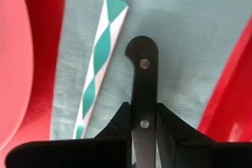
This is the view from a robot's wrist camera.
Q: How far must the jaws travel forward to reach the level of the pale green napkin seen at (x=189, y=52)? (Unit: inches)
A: 0.5 inches
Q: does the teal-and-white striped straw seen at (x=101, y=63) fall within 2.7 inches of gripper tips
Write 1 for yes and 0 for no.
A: 1
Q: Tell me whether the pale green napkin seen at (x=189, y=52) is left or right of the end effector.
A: right
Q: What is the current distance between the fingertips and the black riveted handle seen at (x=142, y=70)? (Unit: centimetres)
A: 3.1 centimetres
